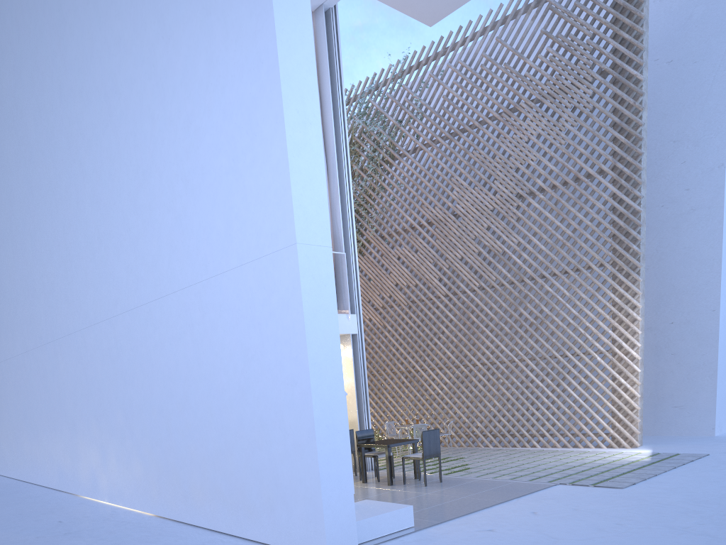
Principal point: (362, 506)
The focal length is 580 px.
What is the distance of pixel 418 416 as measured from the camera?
8.71 m

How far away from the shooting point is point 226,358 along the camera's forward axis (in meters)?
3.03

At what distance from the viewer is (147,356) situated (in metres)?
3.73

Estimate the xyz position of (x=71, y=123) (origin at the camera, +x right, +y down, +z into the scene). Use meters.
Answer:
(-1.93, -2.55, 3.88)

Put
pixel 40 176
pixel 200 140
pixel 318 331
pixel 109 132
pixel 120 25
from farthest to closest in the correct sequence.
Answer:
pixel 40 176, pixel 109 132, pixel 120 25, pixel 200 140, pixel 318 331

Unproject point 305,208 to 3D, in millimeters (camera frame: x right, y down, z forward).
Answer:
(-239, -1253, 2447)

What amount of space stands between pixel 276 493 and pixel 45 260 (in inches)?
138

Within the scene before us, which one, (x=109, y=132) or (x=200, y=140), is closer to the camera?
(x=200, y=140)

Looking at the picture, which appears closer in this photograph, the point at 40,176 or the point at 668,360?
the point at 40,176

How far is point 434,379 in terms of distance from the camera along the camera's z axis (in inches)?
268

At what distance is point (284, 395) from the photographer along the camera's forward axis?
8.89ft

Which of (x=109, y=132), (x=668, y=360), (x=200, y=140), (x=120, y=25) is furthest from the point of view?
(x=668, y=360)

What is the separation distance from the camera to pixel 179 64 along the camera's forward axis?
281cm

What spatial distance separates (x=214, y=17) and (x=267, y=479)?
2.04 meters

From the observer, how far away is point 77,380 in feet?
15.8

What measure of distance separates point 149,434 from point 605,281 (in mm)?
4247

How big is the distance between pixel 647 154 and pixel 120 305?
529cm

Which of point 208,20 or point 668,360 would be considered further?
point 668,360

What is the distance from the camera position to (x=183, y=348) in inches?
132

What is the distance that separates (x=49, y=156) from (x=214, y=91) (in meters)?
2.43

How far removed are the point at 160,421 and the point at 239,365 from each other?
1096mm

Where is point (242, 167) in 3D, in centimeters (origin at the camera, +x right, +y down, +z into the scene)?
(-54, -152, 260)

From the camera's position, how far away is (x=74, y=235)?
4241 mm
